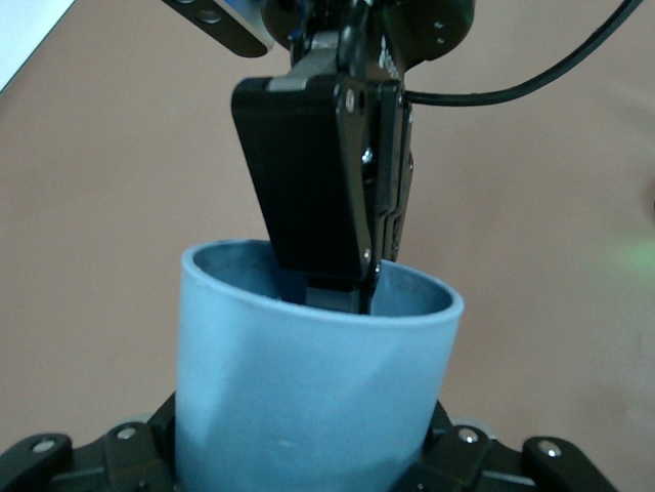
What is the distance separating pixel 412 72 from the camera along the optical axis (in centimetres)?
61.1

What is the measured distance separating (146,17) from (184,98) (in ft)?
0.469

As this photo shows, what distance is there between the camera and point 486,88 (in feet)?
2.030

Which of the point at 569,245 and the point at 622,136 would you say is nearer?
the point at 569,245

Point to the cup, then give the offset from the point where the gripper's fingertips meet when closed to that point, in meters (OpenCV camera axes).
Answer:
(307,388), offset (0.005, -0.032, -0.079)

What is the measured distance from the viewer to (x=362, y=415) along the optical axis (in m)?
0.090

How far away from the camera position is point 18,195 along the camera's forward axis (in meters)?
0.498

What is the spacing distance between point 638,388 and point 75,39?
3.040 feet

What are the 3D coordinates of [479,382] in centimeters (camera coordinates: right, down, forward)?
(19.7, 17.5, 52.1)

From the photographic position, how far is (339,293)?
5.39 inches

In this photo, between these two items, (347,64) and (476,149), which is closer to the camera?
(347,64)

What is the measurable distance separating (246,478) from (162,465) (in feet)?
0.063

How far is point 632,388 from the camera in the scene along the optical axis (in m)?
0.547

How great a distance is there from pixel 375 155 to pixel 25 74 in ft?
2.051

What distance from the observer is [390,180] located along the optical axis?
133 millimetres

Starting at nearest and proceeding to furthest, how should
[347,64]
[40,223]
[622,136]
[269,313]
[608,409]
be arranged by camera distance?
[269,313] < [347,64] < [40,223] < [608,409] < [622,136]

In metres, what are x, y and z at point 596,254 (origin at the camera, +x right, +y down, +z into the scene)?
(0.393, 0.006, 0.583)

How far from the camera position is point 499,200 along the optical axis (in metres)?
0.581
